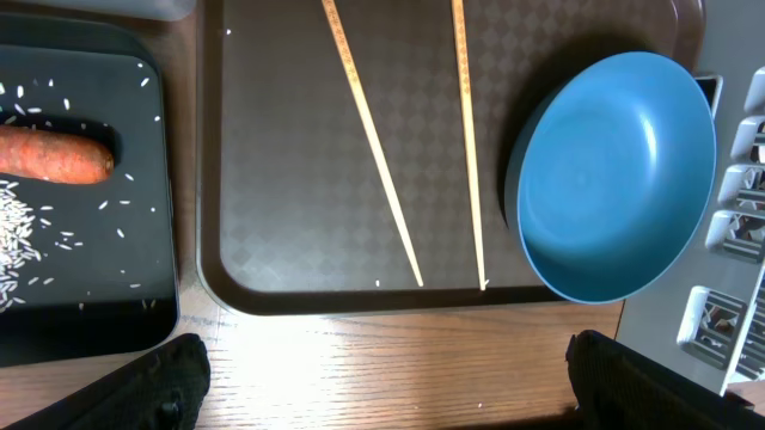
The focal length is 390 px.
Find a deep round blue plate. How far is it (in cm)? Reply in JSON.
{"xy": [614, 185], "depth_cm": 36.2}
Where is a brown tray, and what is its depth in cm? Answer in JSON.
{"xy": [299, 243], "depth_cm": 28.7}
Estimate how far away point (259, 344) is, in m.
0.300
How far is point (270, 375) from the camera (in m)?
0.309
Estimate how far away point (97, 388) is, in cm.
6.7
